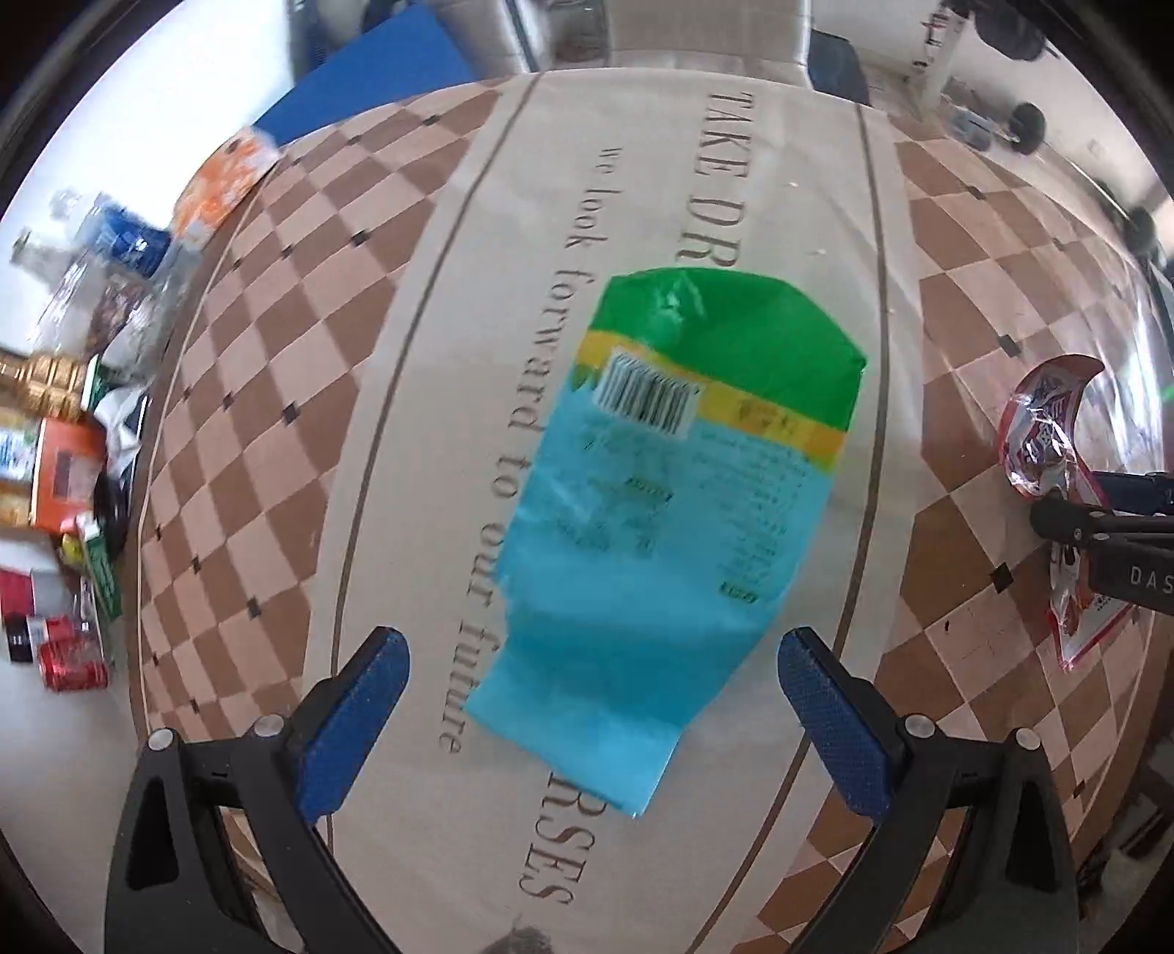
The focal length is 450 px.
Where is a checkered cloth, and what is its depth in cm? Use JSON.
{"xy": [955, 621], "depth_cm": 13.9}
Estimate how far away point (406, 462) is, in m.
0.188
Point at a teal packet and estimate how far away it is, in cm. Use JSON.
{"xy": [679, 488], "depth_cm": 12.6}
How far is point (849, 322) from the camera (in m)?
0.160
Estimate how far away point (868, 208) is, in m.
0.161
